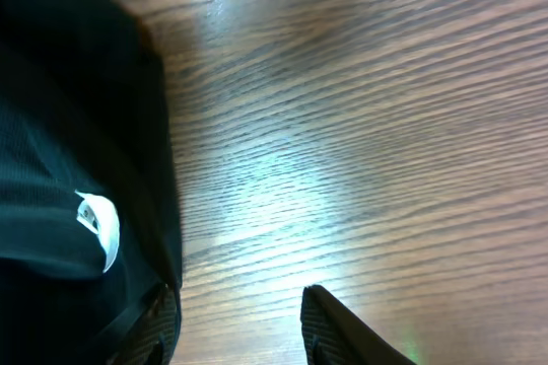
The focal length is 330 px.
> left/right distance from the fingertips to the black garment at x=42, y=111
In cm, please. Answer in JSON. Count right as positive.
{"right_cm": -7.9}
> Figure out if the end effector must move up or down in its own image frame to point at the black garment at x=42, y=111. Answer in JSON.
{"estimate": "up"}
> Along the approach axis, how far is the black garment at x=42, y=111 ahead of the jaws in cm? Answer in JSON.
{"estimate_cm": 6.0}
